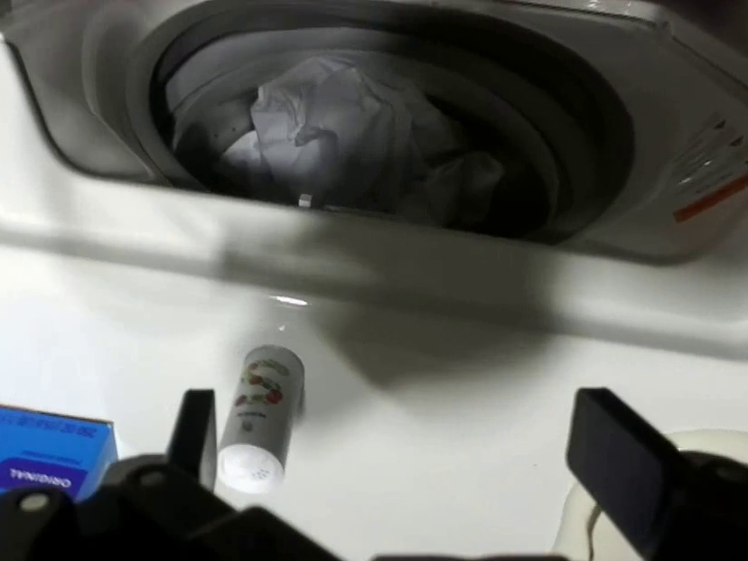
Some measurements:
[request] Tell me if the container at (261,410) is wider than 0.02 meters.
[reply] yes
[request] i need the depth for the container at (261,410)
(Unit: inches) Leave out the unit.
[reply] 15.1
